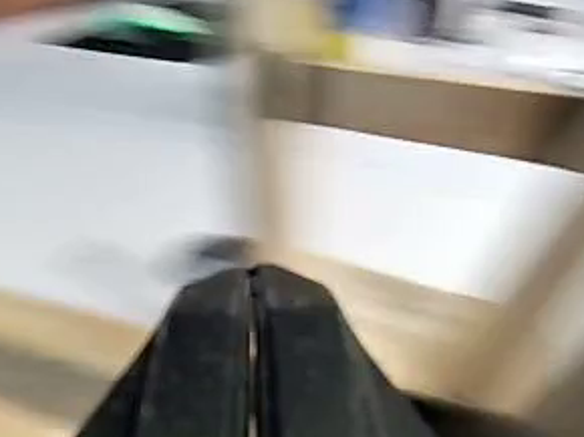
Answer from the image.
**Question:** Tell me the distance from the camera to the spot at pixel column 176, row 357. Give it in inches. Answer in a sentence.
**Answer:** Looking through the camera, the spot at pixel column 176, row 357 is about 2.7 inches away.

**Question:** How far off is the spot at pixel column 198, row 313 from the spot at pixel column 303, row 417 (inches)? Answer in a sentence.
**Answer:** The vector from the spot at pixel column 303, row 417 to the spot at pixel column 198, row 313 has a length of 0.8 inches.

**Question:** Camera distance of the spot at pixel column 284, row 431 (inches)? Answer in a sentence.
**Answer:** The picture puts the spot at pixel column 284, row 431 at a depth of 2.4 inches.

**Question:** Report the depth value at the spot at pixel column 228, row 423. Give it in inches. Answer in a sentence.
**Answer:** The spot at pixel column 228, row 423 is at a depth of 2.4 inches.

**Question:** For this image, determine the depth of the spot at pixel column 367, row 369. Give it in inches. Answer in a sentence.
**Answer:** From where the picture was taken, the spot at pixel column 367, row 369 is about 2.8 inches away.

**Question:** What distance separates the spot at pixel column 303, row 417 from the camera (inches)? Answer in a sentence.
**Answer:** The spot at pixel column 303, row 417 has a depth from the camera of 2.4 inches.

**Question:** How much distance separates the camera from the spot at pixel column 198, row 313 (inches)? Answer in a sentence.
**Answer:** The spot at pixel column 198, row 313 lies at roughly 3.0 inches from the camera.

